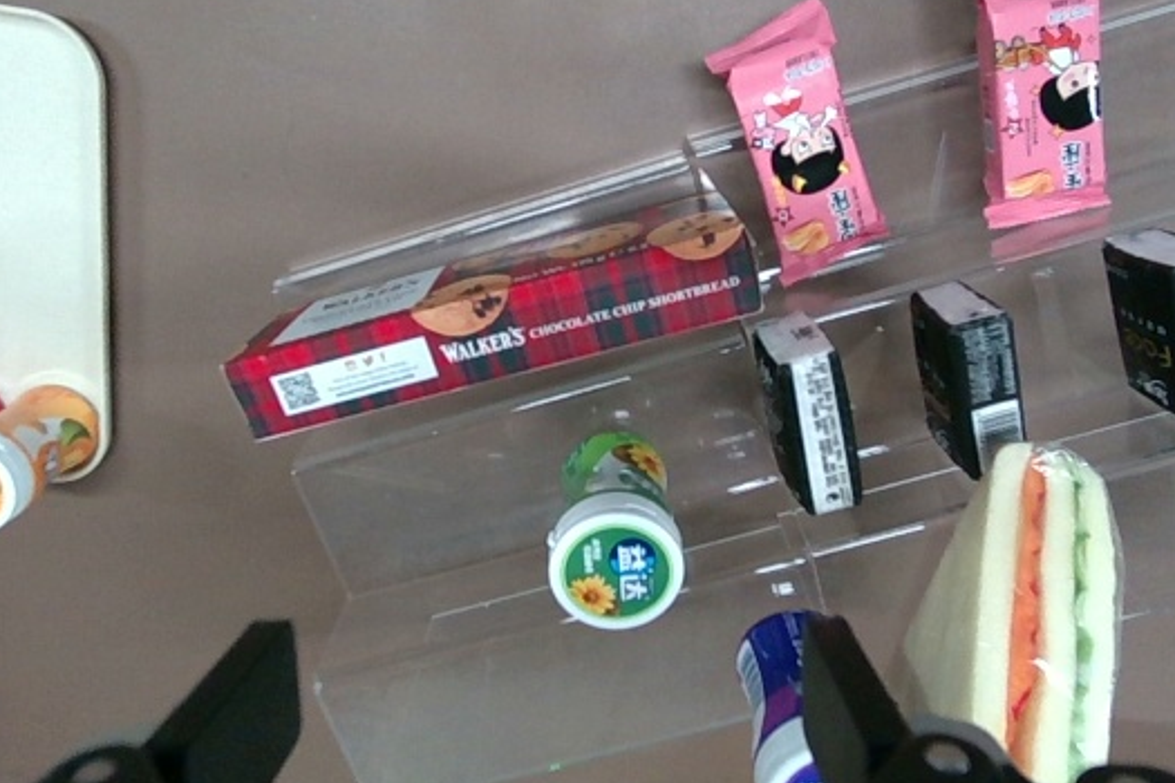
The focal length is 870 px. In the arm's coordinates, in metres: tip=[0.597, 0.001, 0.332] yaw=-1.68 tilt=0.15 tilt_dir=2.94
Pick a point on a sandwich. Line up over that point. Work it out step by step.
Sandwich: at (1012, 640)
Going straight down, the gripper lands at: (597, 308)
Error right in the image ≈ 0.150 m
Error up in the image ≈ -0.103 m
Image right, in the arm's axes = (cos(yaw), sin(yaw)) = (cos(-1.68), sin(-1.68)) = (-0.109, -0.994)
Image up, in the arm's axes = (-sin(yaw), cos(yaw)) = (0.994, -0.109)
Move = error right × image right + error up × image up = 0.150 × (-0.109, -0.994) + (-0.103) × (0.994, -0.109) = (-0.119, -0.138) m
Target = tip + move = (0.597, 0.001) + (-0.119, -0.138) = (0.478, -0.137) m
Distance to move = √((-0.119)² + (-0.138)²) = 0.182 m
Lined up before the move (within 0.02 m)? 0.182 ≥ 0.02, so no
